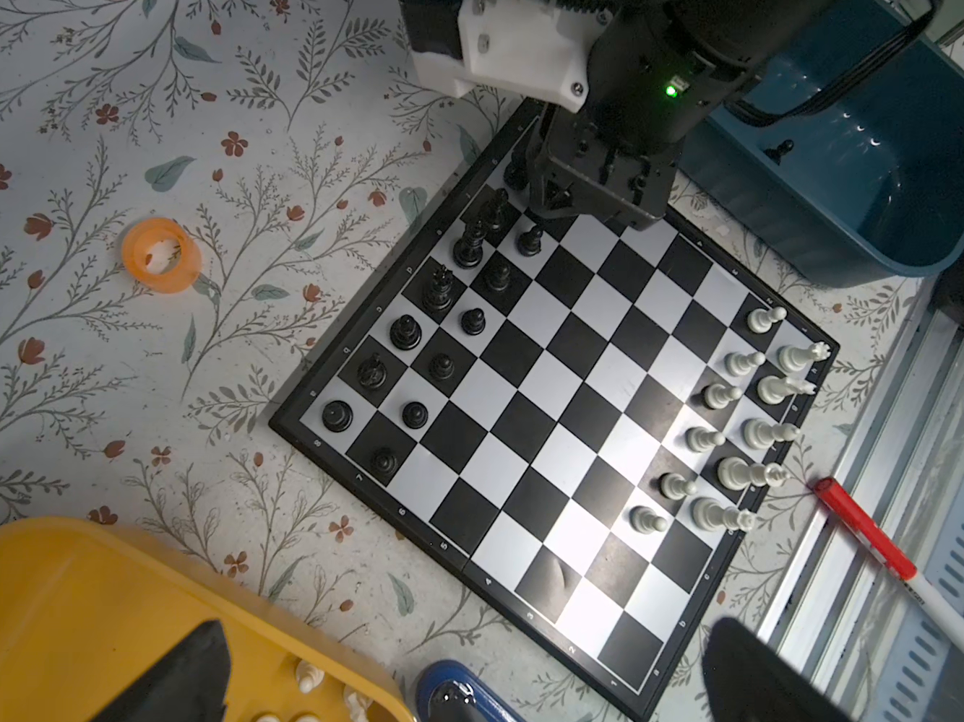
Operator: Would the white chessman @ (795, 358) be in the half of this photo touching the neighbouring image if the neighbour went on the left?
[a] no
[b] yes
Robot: a
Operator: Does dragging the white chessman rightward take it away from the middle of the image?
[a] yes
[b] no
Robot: a
